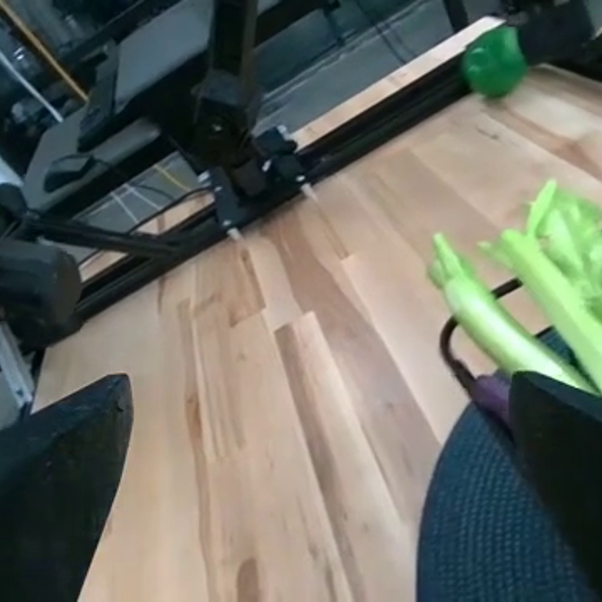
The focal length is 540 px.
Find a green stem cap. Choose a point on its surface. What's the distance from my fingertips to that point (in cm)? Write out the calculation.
Where the fingertips would meet: at (331, 393), depth ≈ 10.9 cm
Green stem cap: at (492, 61), depth ≈ 58.1 cm
Ahead = object depth - fingertip depth = 58.1 - 10.9 = 47.2 cm
Right of the fingertips ≈ 22.0 cm
Down from the fingertips ≈ -27.7 cm
Straight-line distance = √(ahead² + right² + down²) = √(47.2² + 22.0² + (-27.7)²) = 59.0 cm
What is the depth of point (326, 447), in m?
0.40
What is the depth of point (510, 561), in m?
0.28
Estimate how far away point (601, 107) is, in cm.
51.1
